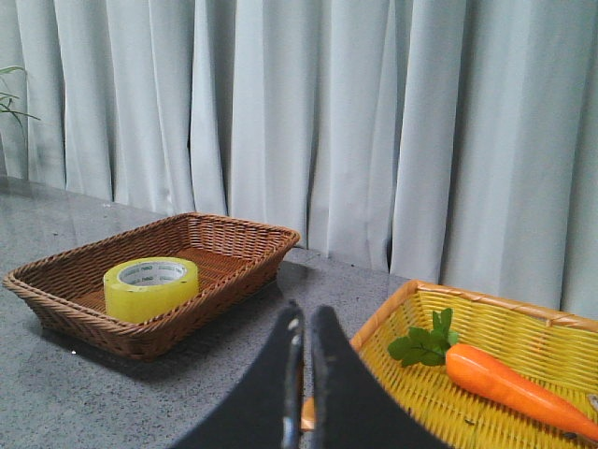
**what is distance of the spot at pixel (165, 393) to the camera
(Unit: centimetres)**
about 45.2 cm

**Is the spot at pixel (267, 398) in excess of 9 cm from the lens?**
no

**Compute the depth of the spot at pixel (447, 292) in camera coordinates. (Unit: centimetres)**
about 54.1 cm

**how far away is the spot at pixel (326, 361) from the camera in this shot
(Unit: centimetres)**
about 8.5 cm

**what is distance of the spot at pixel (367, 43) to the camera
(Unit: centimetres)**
about 66.8 cm

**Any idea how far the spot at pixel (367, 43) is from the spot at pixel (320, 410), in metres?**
about 0.665 m

